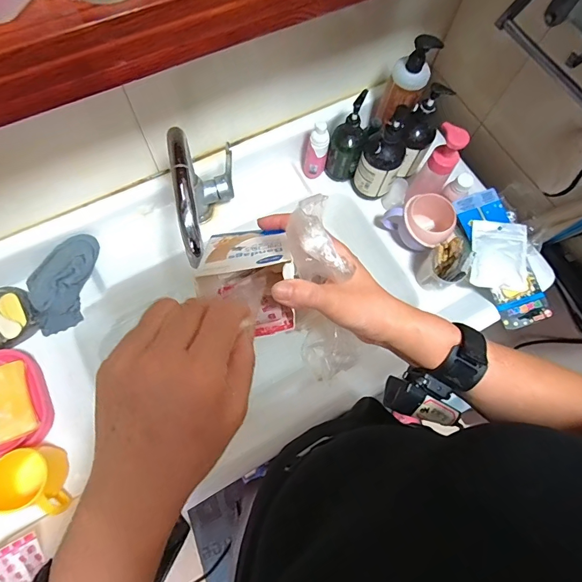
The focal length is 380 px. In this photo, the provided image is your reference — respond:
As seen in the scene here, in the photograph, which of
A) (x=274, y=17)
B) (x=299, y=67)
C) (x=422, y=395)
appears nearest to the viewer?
(x=422, y=395)

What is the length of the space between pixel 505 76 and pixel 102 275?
32.64 inches

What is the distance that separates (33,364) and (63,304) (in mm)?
102

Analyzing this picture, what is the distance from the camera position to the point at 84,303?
669 millimetres

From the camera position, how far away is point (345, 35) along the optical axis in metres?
0.690

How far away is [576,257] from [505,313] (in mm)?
203

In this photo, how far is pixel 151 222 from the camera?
701mm

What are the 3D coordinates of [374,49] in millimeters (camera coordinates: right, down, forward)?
(154, -447, 712)

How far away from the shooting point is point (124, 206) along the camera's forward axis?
0.670m

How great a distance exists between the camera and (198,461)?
0.708 ft

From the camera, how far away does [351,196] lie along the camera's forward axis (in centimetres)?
77.1

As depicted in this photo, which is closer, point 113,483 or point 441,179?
point 113,483

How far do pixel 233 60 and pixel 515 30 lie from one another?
0.400 meters

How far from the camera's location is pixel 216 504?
4.039ft

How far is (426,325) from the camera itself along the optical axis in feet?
1.070

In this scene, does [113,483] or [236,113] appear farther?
[236,113]

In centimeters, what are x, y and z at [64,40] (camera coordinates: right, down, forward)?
(-18.0, -19.8, 30.5)

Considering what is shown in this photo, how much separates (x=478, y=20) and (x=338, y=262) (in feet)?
2.350

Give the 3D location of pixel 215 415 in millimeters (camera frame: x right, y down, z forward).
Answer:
(-43, 70, 216)

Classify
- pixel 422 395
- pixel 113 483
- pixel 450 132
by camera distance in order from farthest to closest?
1. pixel 450 132
2. pixel 422 395
3. pixel 113 483

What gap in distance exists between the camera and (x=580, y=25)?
0.544 meters

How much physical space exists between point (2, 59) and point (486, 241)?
0.677 meters

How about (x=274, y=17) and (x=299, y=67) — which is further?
(x=299, y=67)
